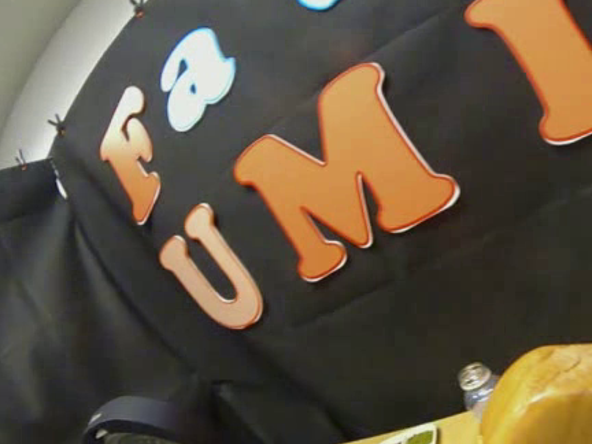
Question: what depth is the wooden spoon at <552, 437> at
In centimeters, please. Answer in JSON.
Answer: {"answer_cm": 6.3}

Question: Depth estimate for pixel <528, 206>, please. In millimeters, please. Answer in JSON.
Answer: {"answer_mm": 600}

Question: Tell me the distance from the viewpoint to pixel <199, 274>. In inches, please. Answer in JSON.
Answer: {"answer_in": 42.1}

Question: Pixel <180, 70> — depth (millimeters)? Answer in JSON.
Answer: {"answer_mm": 952}

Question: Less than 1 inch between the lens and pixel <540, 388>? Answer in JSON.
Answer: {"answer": false}

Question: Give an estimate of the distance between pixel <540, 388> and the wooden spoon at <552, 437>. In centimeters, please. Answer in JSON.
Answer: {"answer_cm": 1.2}

